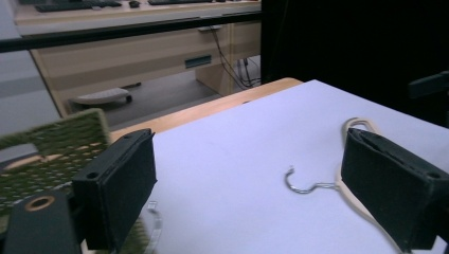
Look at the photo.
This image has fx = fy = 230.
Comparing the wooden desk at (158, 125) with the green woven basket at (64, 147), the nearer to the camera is the green woven basket.
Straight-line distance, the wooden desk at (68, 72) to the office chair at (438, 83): 1475 mm.
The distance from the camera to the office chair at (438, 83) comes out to 320 mm.
